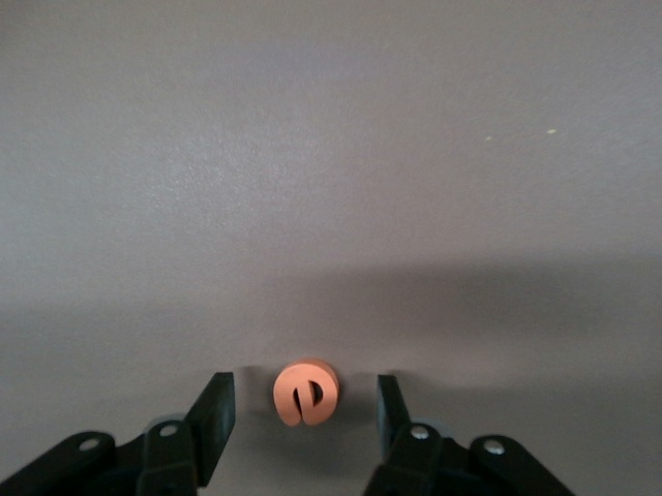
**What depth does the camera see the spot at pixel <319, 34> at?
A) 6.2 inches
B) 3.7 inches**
A) 6.2 inches

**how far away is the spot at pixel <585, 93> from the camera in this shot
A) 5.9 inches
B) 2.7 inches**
A) 5.9 inches

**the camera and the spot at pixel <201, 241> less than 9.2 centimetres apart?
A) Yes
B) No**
B) No

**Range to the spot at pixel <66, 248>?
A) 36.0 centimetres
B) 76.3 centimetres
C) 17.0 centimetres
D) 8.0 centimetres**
C) 17.0 centimetres

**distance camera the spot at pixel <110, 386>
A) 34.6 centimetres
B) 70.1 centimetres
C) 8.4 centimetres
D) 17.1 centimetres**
D) 17.1 centimetres

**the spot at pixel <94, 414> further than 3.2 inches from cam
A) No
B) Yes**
B) Yes

